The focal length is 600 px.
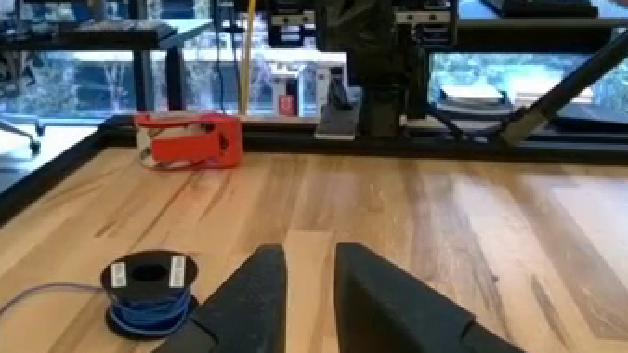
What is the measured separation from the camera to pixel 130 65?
3.676 meters

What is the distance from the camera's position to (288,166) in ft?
2.373

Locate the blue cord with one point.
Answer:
[145, 314]

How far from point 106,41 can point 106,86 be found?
1.766m

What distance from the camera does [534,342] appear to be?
407 mm

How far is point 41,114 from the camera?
3653 mm

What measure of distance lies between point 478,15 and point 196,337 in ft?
3.887

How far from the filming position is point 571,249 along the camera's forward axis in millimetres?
532

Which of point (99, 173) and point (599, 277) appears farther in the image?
point (99, 173)

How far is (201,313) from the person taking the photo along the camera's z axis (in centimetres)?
7.4

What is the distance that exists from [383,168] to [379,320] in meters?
0.650

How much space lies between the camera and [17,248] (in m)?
0.512

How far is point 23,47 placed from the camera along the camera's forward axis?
6.689ft

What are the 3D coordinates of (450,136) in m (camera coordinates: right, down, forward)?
(0.167, -0.050, 0.780)

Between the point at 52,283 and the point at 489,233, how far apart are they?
1.241ft

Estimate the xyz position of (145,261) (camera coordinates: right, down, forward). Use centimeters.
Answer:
(-12.3, 6.1, 42.7)

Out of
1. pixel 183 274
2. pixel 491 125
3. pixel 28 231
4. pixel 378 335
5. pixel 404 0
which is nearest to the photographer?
pixel 378 335

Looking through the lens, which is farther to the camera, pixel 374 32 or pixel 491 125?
pixel 491 125
